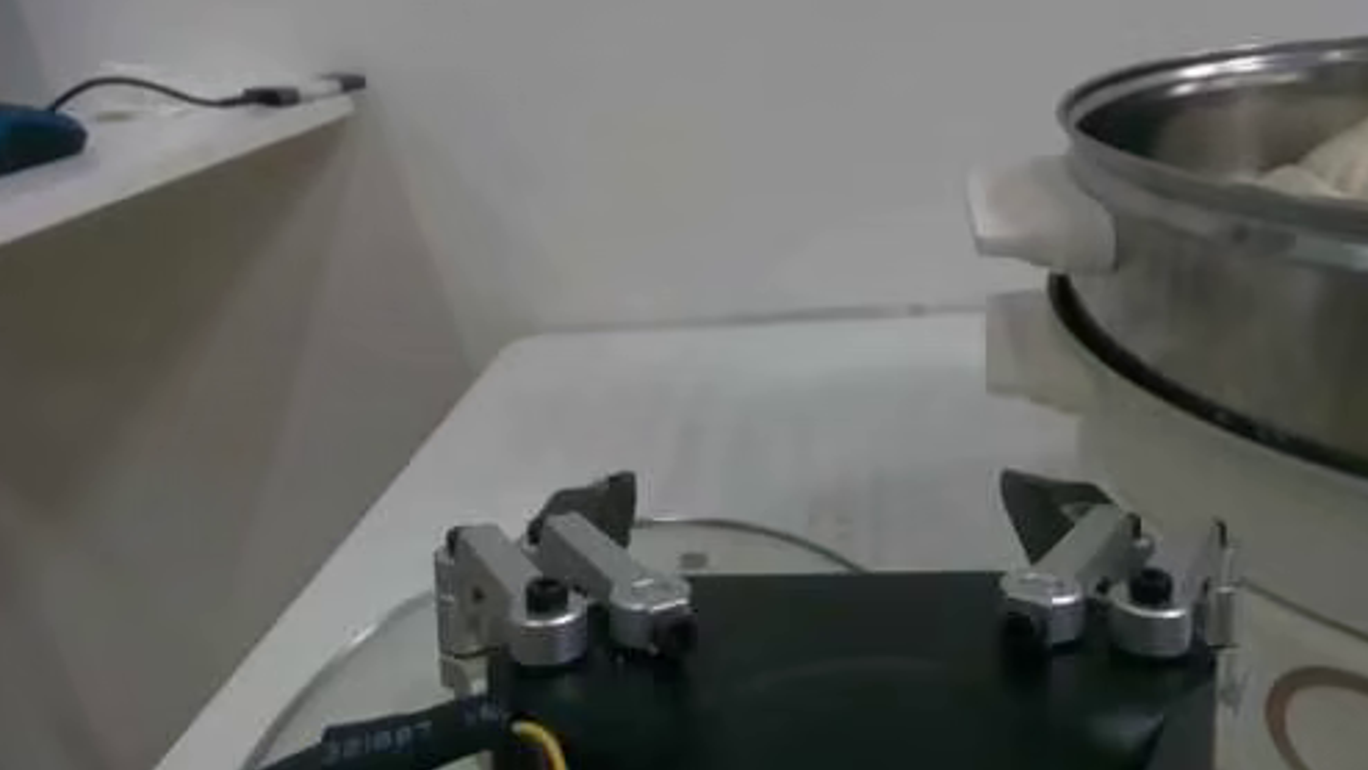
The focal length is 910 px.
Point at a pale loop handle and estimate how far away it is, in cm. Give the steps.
Position in the image: (1045, 225)
Opposite edges: (970, 214), (1109, 214)
Apparent size = 1109 - 970 = 139 px
True size ≈ 4.9 cm
Distance from the camera = focal length × true size / apparent size = 910 × 4.9 / 139 = 32.1 cm
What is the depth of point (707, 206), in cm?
70.4
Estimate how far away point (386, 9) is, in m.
0.672
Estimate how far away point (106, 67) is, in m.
0.707
